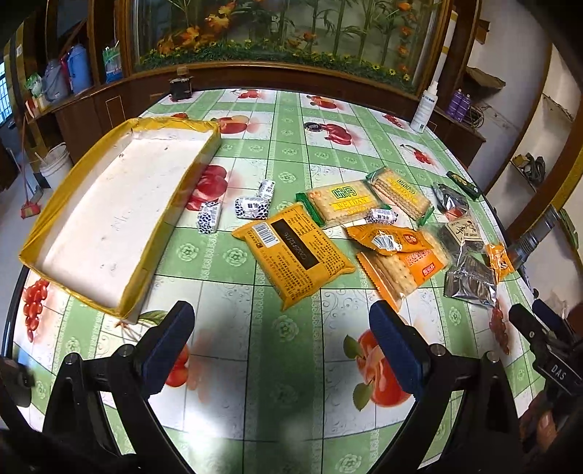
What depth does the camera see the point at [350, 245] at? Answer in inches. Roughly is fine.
9 in

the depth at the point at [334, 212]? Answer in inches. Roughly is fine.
9 in

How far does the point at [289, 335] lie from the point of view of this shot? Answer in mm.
174 mm

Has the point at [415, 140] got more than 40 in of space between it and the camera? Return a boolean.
False

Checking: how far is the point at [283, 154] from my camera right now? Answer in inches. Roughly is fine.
13 in

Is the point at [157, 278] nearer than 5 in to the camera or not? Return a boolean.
False

